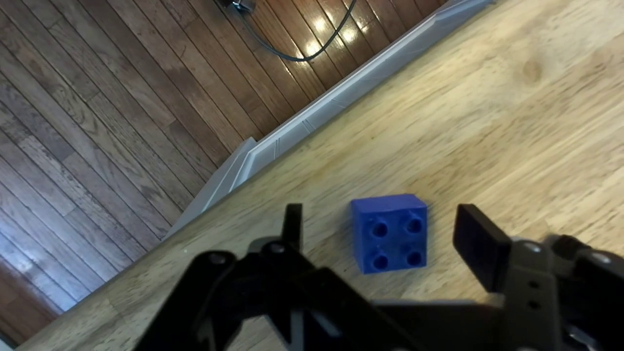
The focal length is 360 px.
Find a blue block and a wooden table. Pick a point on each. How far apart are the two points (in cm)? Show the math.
Blue block: pixel (389, 239), depth ≈ 15.9 cm
Wooden table: pixel (488, 146), depth ≈ 17.9 cm
Offset across the image ≈ 6.9 cm
Depth offset = 17.9 - 15.9 = 2.0 cm
Total distance = √(offset across the image² + depth offset²) = √(6.9² + 2.0²) = 7.2 cm
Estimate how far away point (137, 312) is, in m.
0.180
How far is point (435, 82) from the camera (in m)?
0.171
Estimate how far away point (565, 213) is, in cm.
19.5
